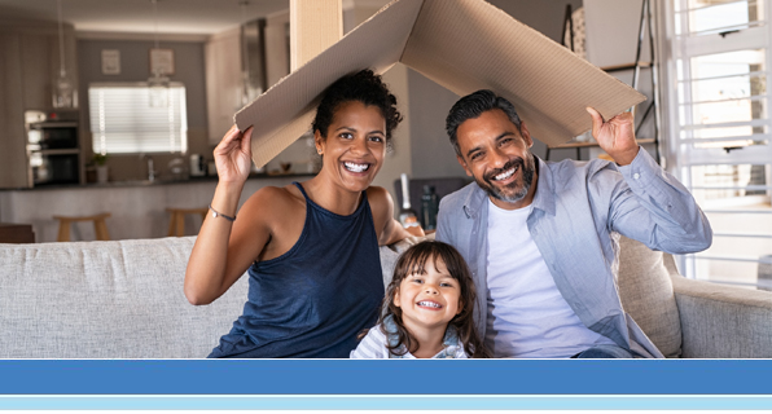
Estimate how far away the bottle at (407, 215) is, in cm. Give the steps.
Opposite edges: (402, 173), (416, 228)
True span ≈ 24.3 cm
Apparent span = sqrt((416 - 402)^2 + (228 - 173)^2) = 57 px
Focal length ≈ 670 px
Distance from the camera = focal length * true span / apparent span = 670 * 24.3 / 57 = 285.6 cm
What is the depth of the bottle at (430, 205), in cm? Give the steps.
Opposite edges: (429, 185), (429, 230)
True span ≈ 21.6 cm
Apparent span = 230 - 185 = 45 px
Distance from the camera = focal length * true span / apparent span = 670 * 21.6 / 45 = 321.6 cm
